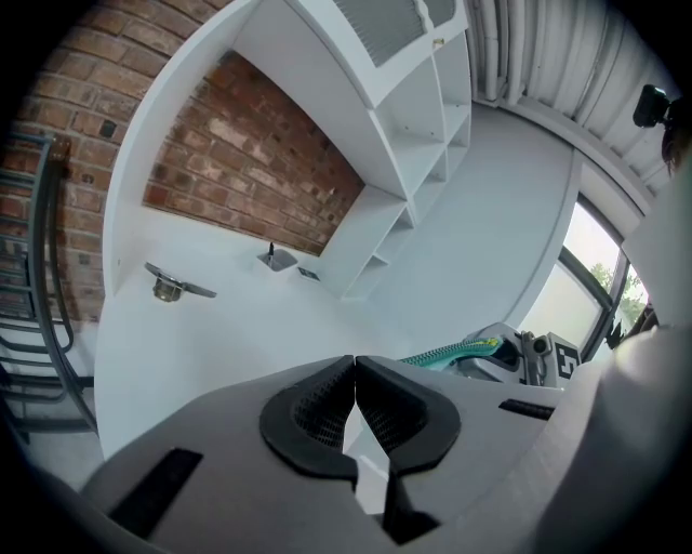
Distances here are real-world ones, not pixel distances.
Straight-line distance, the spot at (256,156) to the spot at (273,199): 16 centimeters.
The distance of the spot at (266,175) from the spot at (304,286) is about 42 centimeters.
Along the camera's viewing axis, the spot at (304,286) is 62 centimeters out.
